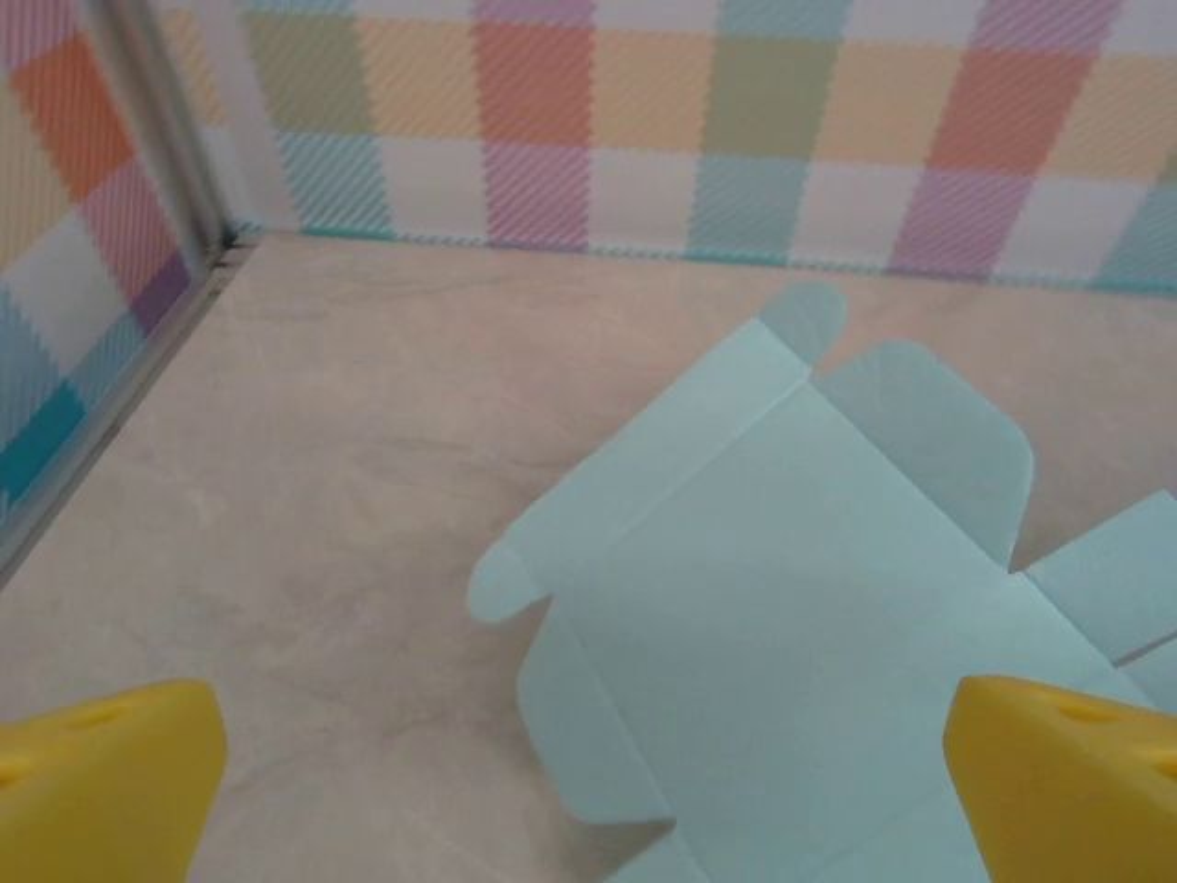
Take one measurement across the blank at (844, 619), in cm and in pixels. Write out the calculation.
True span ≈ 19.3 cm
Opposite edges: (610, 823), (1032, 456)
Apparent span = √((1032 - 610)² + (823 - 456)²) = 559 px
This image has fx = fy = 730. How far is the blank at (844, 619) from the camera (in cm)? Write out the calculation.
Depth = focal length × true span / apparent span = 730 × 19.3 / 559 = 25.2 cm
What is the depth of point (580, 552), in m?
0.291
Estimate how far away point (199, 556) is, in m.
0.398
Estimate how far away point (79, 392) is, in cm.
52.8
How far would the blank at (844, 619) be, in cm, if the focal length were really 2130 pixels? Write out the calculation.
Depth = focal length × true span / apparent span = 2130 × 19.3 / 559 = 73.5 cm
